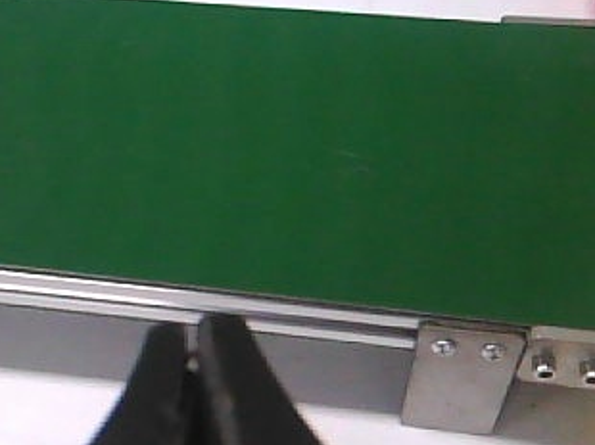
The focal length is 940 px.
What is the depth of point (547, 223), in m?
0.330
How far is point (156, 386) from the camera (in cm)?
9.4
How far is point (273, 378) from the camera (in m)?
0.094
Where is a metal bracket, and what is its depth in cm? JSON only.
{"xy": [461, 376], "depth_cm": 32.2}
